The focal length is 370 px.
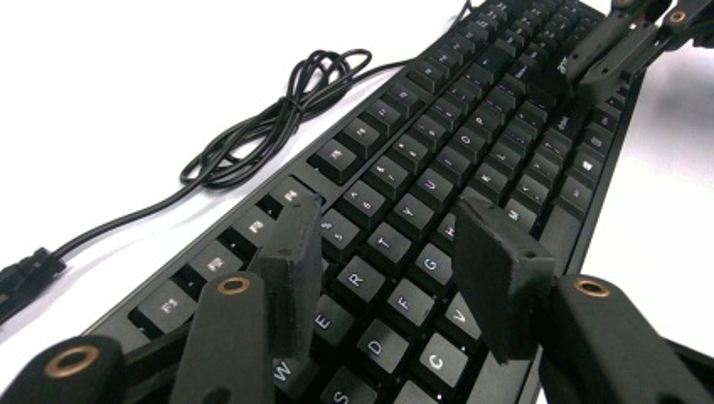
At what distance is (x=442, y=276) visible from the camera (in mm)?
139

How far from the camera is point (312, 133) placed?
0.19 metres

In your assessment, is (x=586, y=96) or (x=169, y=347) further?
(x=586, y=96)

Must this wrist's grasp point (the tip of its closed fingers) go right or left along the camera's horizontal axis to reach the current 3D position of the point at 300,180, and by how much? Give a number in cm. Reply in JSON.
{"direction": "left", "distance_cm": 3.3}

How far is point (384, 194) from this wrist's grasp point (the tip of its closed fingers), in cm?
4.6

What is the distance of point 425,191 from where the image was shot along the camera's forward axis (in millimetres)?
160

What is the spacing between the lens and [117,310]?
112 mm

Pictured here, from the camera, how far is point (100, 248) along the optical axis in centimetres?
14.0

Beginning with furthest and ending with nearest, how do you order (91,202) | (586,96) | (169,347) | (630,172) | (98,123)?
(630,172), (586,96), (98,123), (91,202), (169,347)

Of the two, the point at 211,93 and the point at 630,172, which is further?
the point at 630,172

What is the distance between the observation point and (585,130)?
0.21m

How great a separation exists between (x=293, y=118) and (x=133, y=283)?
101 mm

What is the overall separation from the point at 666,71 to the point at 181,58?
377 millimetres

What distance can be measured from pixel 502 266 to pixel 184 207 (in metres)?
0.13

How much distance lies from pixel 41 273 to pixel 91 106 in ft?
0.30

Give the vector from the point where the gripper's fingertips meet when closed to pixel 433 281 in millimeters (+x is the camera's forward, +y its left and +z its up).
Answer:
(24, -19, -23)

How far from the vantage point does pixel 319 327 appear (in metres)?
0.12

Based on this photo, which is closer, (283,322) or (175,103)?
(283,322)

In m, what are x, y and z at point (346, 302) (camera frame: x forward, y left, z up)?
(0.130, 0.004, -0.036)

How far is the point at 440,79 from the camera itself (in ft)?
0.67

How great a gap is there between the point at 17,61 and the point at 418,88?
8.07 inches

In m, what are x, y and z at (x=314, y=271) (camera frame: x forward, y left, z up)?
(0.085, 0.010, -0.016)

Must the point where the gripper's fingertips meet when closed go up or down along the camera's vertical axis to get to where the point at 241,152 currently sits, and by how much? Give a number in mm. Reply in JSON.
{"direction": "up", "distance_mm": 31}

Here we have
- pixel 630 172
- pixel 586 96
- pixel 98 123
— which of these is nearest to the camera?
pixel 98 123

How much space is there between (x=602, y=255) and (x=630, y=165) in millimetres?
83

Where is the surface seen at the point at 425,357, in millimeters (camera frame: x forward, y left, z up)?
(122, -23, -52)

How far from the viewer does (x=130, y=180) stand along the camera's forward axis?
15.8cm
